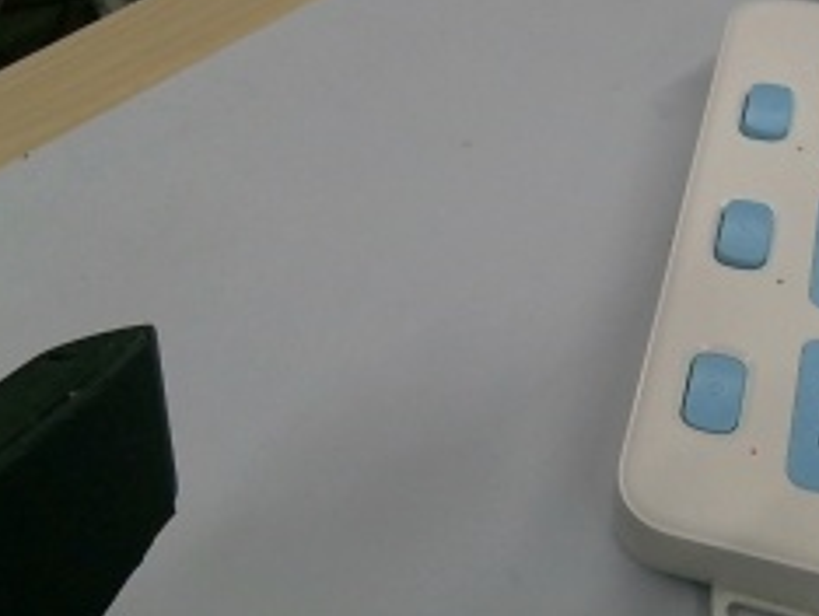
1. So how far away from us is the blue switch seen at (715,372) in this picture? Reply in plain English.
It's about 160 mm away.
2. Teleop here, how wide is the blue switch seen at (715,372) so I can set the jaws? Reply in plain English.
Looks like 12 mm.
